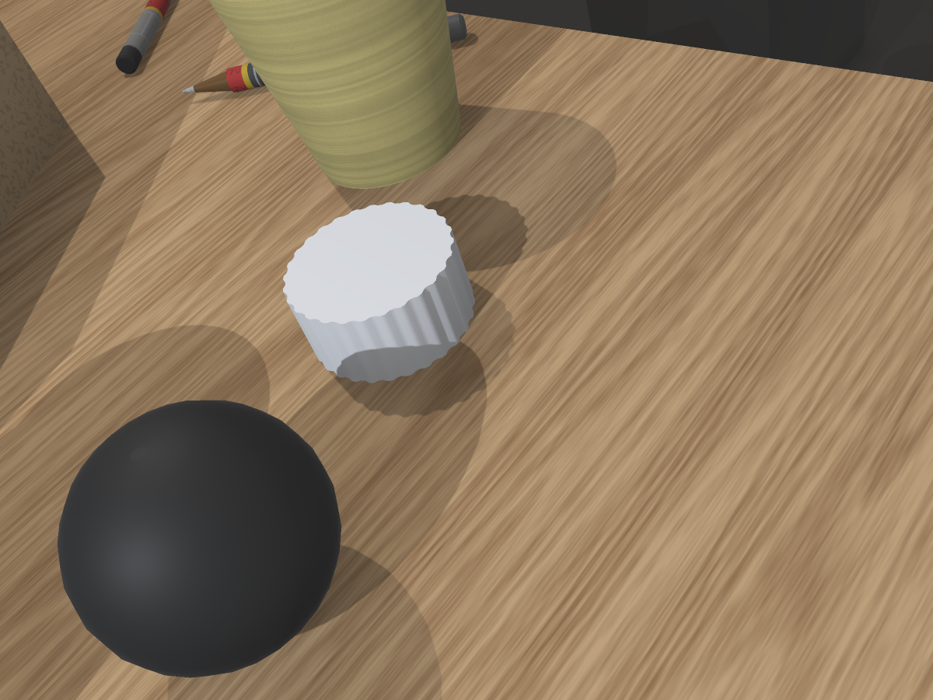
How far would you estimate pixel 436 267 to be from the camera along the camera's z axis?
9.63 inches

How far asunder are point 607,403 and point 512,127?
0.13m

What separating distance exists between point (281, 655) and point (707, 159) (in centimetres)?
18.8

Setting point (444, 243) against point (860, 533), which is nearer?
point (860, 533)

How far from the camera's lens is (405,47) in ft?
0.93

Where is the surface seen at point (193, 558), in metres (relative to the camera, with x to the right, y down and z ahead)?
(-0.049, 0.038, 0.168)

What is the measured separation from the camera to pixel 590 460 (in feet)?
0.72

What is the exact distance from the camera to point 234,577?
17.0 centimetres

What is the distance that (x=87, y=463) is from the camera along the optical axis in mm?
183

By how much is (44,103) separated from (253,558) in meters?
0.31

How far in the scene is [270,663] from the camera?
0.20m

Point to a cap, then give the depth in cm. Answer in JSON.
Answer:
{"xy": [380, 292], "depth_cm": 24.3}

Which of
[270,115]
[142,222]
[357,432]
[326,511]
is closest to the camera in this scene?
[326,511]

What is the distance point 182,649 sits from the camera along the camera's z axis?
173 millimetres

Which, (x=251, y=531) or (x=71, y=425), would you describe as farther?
(x=71, y=425)

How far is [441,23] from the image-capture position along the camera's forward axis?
0.967 feet

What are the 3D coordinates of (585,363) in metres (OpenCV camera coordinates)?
(0.031, 0.004, 0.239)

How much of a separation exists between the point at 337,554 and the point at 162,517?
0.131ft
